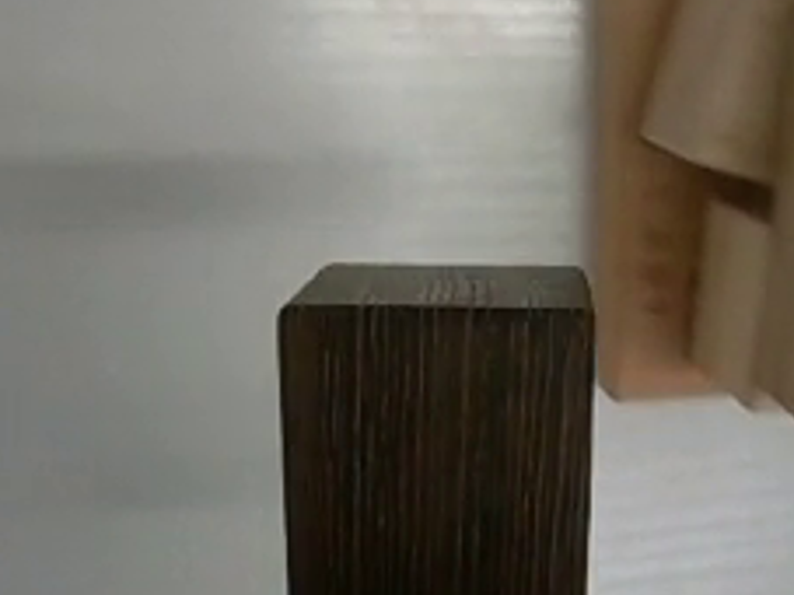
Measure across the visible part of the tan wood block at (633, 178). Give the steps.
Actual span ≈ 2.0 cm
Opposite edges: (588, 179), (704, 177)
Span in pixels = sqrt((704 - 588)^2 + (179 - 177)^2) = 116 px
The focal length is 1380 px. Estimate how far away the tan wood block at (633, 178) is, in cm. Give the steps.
Depth = focal length * actual span / span in pixels = 1380 * 2.0 / 116 = 23.8 cm
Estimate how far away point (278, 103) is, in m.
0.230
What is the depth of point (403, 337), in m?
0.130
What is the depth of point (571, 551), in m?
0.136
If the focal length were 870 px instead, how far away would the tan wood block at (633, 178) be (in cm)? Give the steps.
Depth = focal length * actual span / span in pixels = 870 * 2.0 / 116 = 15.0 cm
